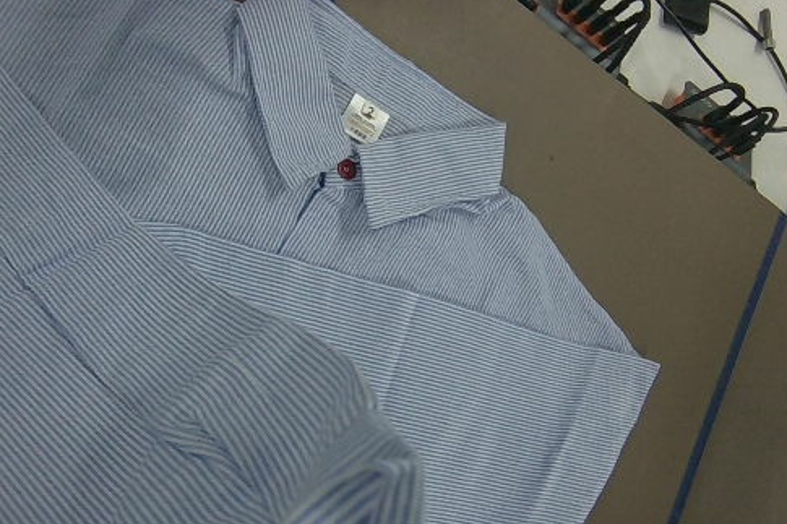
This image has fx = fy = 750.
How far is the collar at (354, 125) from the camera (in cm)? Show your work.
Real size: about 15.5 cm
Edges: (247, 47), (458, 200)
Size in the image = sqrt((458 - 247)^2 + (200 - 47)^2) = 261 px
Distance = focal length * real size / size in the image = 750 * 15.5 / 261 = 44.5 cm
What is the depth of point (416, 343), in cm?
46.1
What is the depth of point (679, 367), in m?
0.553
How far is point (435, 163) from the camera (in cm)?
46.2
